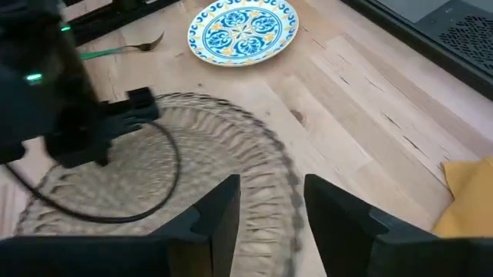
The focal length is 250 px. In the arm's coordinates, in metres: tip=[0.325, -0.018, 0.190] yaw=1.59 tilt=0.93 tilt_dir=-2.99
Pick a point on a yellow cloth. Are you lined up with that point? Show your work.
Yellow cloth: at (466, 219)
Spot straight below the gripper: (289, 248)
Offset right in the picture ≈ 0.183 m
Offset up in the picture ≈ 0.022 m
Picture right, in the arm's axes = (cos(yaw), sin(yaw)) = (cos(1.59), sin(1.59)) = (-0.019, 1.000)
Picture up, in the arm's axes = (-sin(yaw), cos(yaw)) = (-1.000, -0.019)
Move = offset right · picture right + offset up · picture up = 0.183 · (-0.019, 1.000) + 0.022 · (-1.000, -0.019) = (-0.025, 0.183) m
New position = tip + move = (0.325, -0.018) + (-0.025, 0.183) = (0.300, 0.165) m
Distance to move = √((-0.025)² + 0.183²) = 0.185 m
Lined up (within 0.02 m)? 0.185 ≥ 0.02, so no
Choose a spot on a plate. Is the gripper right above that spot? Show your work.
Plate: at (242, 30)
Spot straight below the gripper: (289, 248)
Offset right in the picture ≈ -0.054 m
Offset up in the picture ≈ 0.381 m
Picture right, in the arm's axes = (cos(yaw), sin(yaw)) = (cos(1.59), sin(1.59)) = (-0.019, 1.000)
Picture up, in the arm's axes = (-sin(yaw), cos(yaw)) = (-1.000, -0.019)
Move = offset right · picture right + offset up · picture up = -0.054 · (-0.019, 1.000) + 0.381 · (-1.000, -0.019) = (-0.380, -0.061) m
New position = tip + move = (0.325, -0.018) + (-0.380, -0.061) = (-0.055, -0.079) m
Distance to move = √((-0.380)² + (-0.061)²) = 0.385 m
Lined up (within 0.02 m)? 0.385 ≥ 0.02, so no
